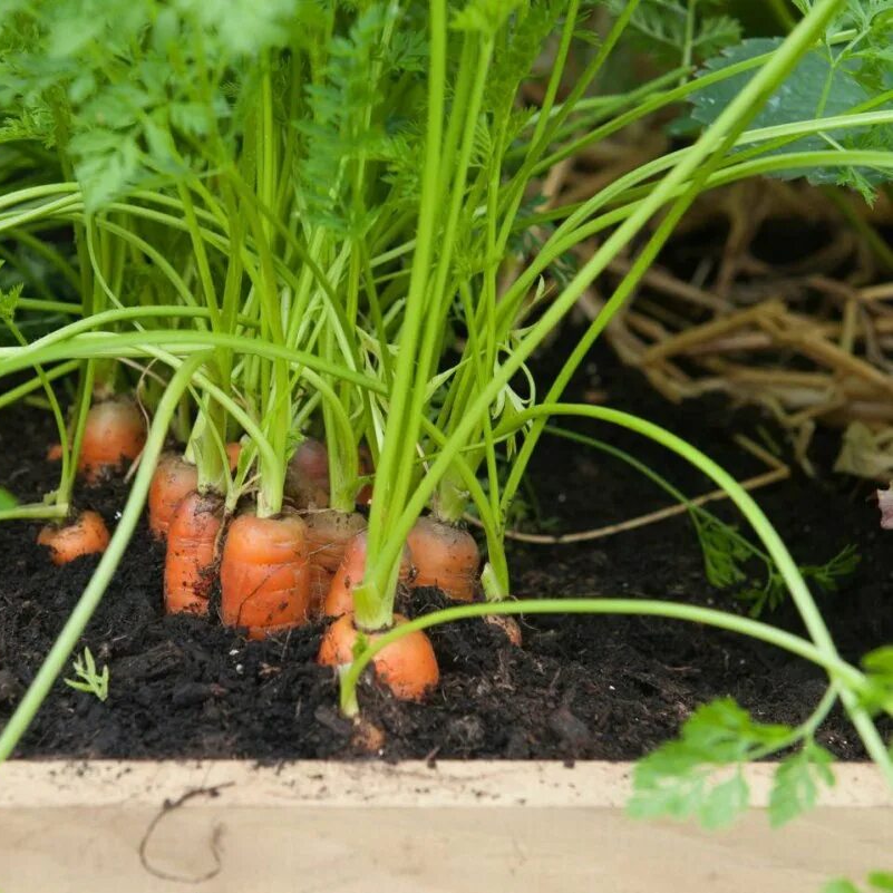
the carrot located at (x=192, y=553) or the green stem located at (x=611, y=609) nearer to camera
green stem
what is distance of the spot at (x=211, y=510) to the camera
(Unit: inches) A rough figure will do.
33
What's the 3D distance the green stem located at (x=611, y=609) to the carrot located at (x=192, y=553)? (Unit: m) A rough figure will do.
0.24
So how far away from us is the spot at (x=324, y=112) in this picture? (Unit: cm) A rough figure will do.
66
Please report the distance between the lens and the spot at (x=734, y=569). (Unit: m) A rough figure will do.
0.98
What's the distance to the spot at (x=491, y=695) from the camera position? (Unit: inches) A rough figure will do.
30
